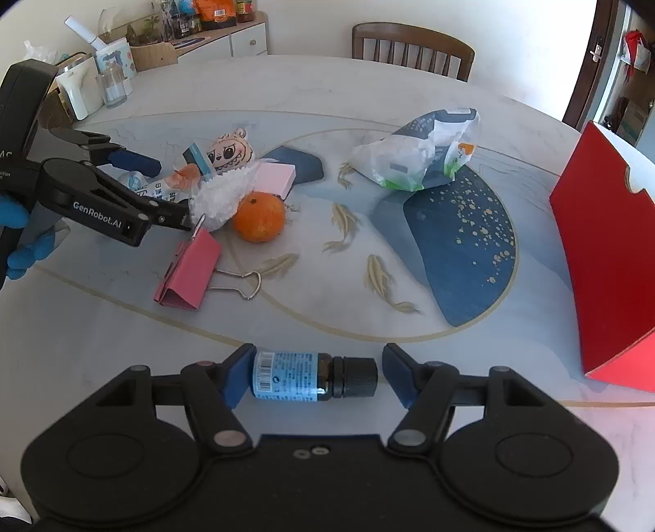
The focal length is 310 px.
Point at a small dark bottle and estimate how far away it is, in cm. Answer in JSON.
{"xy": [310, 377], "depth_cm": 13.6}
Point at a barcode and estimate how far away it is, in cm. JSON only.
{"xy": [265, 361], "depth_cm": 14.1}
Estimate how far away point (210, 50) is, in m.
0.677
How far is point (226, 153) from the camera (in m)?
0.240
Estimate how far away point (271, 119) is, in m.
0.331
